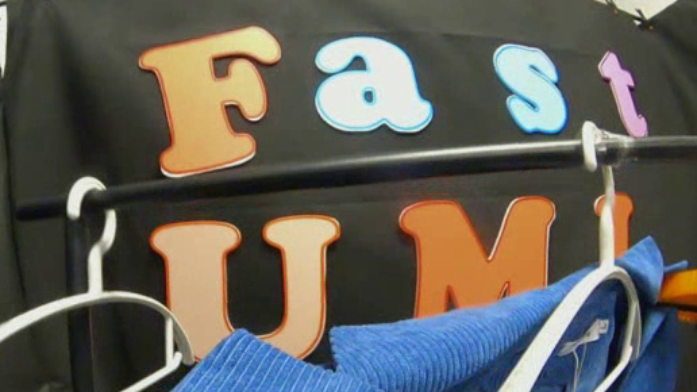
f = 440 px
How far away from the viewer does the black rail at pixel (368, 166) sit? In centimeters, please. No need to be exact. Tell me briefly. Answer: That's 25 cm.
From this vantage point, how far off is the point at (187, 80)? In centimeters, please. No need to be exact. Tell me briefly. Answer: About 78 cm.
camera to the point at (239, 187) distance pls
In centimeters, please. No need to be exact. Tell me briefly. Answer: Estimated at 26 cm.
Find the distance between the point at (46, 104) and the camera. In centimeters, please. No need to be exact. Tell me briefly. Answer: The camera is 72 cm from the point at (46, 104).
Distance of the point at (438, 241) from the lens? In centimeters, please. No need to be exact. Tell me briefly. Answer: Its depth is about 79 cm.
What depth does the camera see the point at (108, 368) at? In centimeters, please. No need to be exact. Tell me briefly. Answer: The depth is 68 cm.
Is the point at (295, 6) farther from the camera than the point at (368, 277)? Yes or no? Answer: Yes
